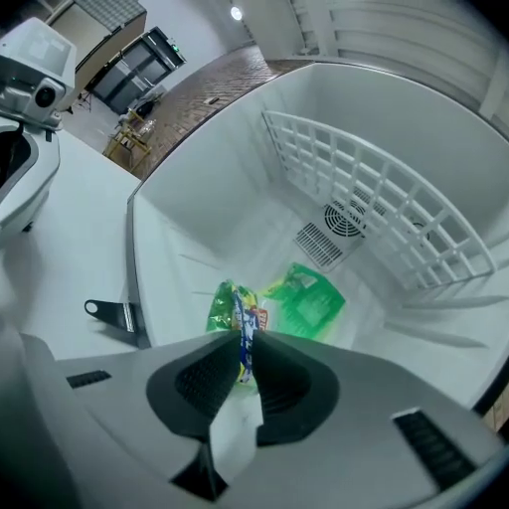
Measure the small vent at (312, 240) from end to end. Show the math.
Real span ≈ 8.6 cm
Endpoints: (300, 229), (334, 262)
Span in the image = sqrt((334 - 300)^2 + (262 - 229)^2) = 47 px
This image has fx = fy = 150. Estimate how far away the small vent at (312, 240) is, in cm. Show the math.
Distance from the camera = focal length * real span / span in the image = 150 * 8.6 / 47 = 27.4 cm
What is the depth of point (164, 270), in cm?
15.6
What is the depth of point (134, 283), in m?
0.124
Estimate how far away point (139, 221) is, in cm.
17.2
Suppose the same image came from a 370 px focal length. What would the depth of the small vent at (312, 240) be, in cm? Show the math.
Distance from the camera = focal length * real span / span in the image = 370 * 8.6 / 47 = 67.7 cm
